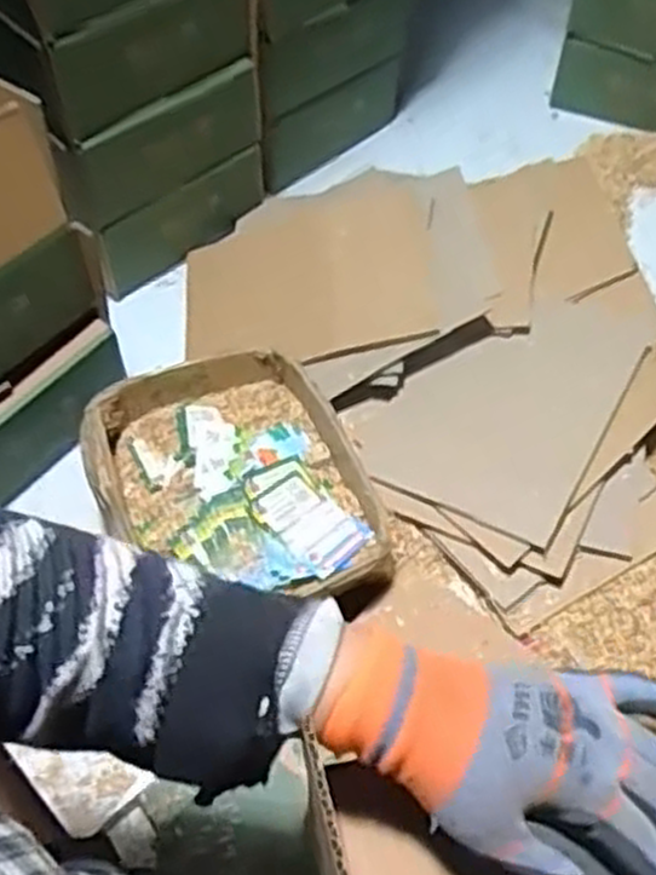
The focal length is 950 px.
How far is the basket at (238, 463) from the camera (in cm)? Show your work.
Edges: (87, 481), (371, 481)
True span: about 22.4 cm
Span in the image = 371 - 87 = 284 px
Distance = focal length * true span / span in the image = 950 * 22.4 / 284 = 74.9 cm
